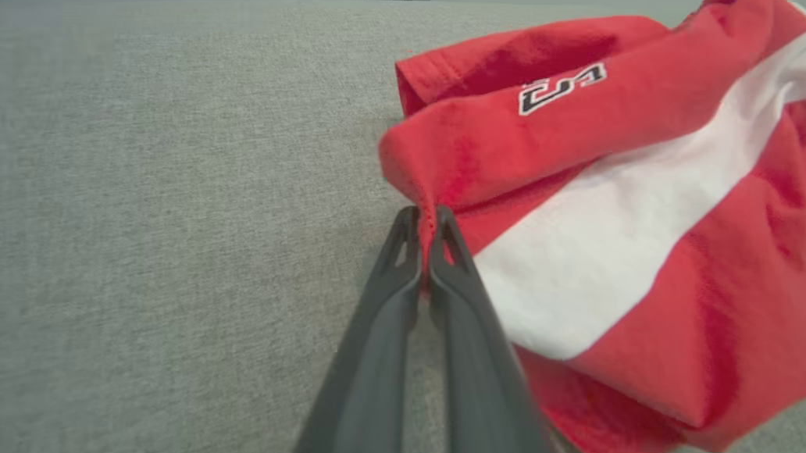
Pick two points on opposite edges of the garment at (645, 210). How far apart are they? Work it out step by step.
Physical span ≈ 14.6 cm
Edge pixels: (589, 20), (717, 450)
Span in pixels = sqrt((717 - 589)^2 + (450 - 20)^2) = 449 px
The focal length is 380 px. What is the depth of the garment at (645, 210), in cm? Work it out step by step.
Distance = focal length * physical span / span in pixels = 380 * 14.6 / 449 = 12.4 cm
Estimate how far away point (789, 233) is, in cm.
11.9
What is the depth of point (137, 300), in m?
0.123
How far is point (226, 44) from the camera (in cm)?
22.2
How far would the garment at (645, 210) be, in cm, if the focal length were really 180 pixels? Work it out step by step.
Distance = focal length * physical span / span in pixels = 180 * 14.6 / 449 = 5.9 cm
